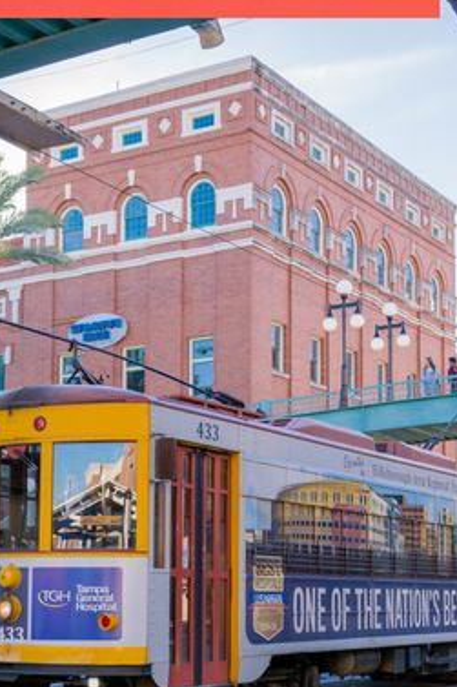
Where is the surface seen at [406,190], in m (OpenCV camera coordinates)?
(7.77, -6.61, 54.29)

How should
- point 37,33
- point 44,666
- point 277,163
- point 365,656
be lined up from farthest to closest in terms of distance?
point 277,163, point 365,656, point 44,666, point 37,33

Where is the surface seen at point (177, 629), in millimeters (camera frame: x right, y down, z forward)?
(-497, 2798, 11733)

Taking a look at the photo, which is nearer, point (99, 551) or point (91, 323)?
point (99, 551)

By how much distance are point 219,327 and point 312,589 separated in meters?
28.9

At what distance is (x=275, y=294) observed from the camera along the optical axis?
143ft

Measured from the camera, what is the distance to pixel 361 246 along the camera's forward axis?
5002 centimetres

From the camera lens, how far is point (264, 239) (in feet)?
141

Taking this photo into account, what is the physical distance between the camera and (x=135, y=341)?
45.2 metres

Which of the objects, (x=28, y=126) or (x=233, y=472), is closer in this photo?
(x=28, y=126)

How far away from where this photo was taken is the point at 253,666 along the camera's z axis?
12.9 metres

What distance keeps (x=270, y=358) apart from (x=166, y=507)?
103 feet

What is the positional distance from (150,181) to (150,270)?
3290mm

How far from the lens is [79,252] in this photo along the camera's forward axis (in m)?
47.2

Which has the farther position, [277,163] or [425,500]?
[277,163]

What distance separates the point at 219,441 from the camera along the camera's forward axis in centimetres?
1282

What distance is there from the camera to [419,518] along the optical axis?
58.0 ft

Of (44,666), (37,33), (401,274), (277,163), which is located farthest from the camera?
(401,274)

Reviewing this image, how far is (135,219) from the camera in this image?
45.9 metres

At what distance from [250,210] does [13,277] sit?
11.5 metres

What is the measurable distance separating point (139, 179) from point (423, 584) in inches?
1200

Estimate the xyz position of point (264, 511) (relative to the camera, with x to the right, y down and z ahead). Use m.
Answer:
(0.41, 1.87, 13.49)

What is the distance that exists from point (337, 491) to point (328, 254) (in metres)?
32.5
